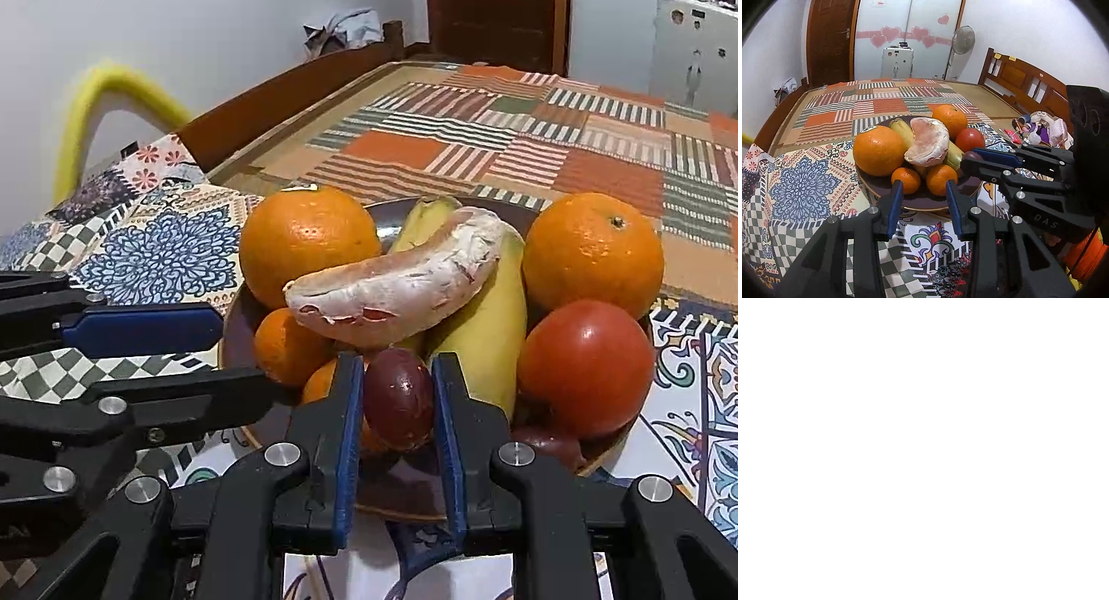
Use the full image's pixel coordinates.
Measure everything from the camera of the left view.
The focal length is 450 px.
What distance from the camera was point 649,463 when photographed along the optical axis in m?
0.152

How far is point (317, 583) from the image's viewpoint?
0.451ft

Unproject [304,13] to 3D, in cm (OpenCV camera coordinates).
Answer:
(-29.8, -122.7, 168.2)

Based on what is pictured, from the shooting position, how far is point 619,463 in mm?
156

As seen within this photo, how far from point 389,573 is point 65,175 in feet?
4.380

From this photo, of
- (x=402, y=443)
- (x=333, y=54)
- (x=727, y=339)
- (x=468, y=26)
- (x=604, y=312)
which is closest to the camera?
(x=402, y=443)

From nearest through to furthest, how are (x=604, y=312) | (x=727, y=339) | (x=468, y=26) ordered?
(x=604, y=312) < (x=727, y=339) < (x=468, y=26)

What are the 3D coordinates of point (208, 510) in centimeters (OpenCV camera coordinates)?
(-2.8, 3.7, 7.0)

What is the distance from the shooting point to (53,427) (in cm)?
8.0

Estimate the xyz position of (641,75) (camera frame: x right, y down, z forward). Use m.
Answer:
(1.168, -0.946, 1.521)

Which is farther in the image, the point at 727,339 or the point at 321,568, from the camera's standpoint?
the point at 727,339

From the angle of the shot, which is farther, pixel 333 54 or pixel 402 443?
pixel 333 54

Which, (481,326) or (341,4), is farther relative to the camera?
(341,4)

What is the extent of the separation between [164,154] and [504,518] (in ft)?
2.520

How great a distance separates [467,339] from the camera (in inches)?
6.22

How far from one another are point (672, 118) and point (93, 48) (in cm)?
154.8

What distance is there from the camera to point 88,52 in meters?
0.973

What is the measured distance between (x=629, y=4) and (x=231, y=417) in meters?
2.072

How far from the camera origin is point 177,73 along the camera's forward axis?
128.1 cm

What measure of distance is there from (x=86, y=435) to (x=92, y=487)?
0.043 ft

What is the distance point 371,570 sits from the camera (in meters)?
0.140

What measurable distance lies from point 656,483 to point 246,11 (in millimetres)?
1815

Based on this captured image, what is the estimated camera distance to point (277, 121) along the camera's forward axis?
92.0 cm
